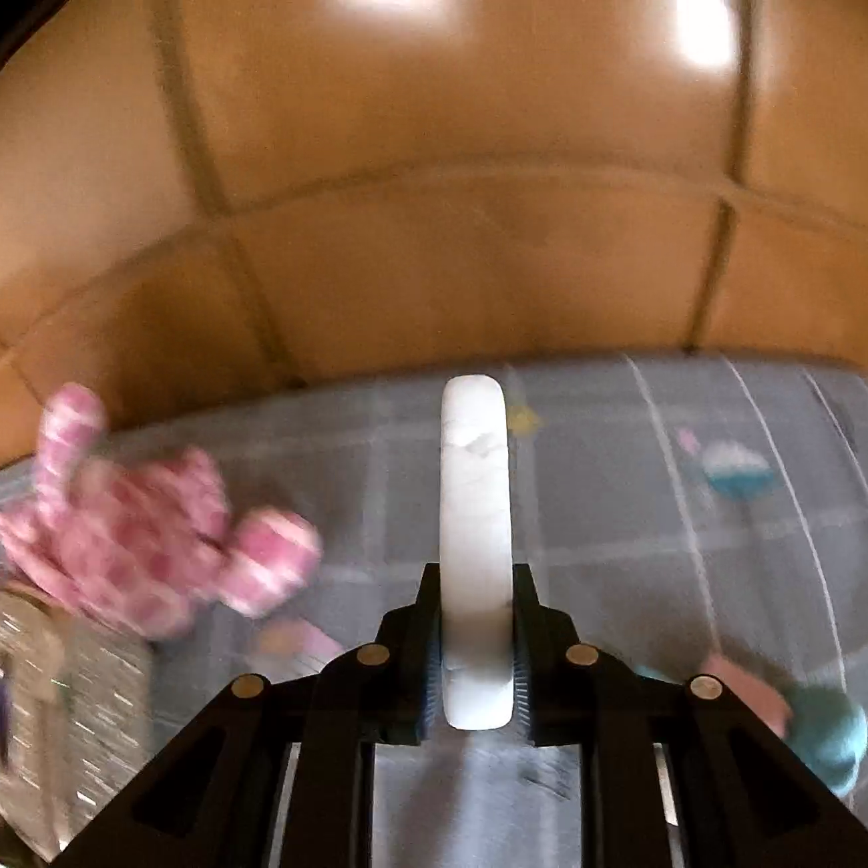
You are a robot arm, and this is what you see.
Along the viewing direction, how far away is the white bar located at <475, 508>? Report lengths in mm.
108
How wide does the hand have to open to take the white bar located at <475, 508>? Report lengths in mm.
19
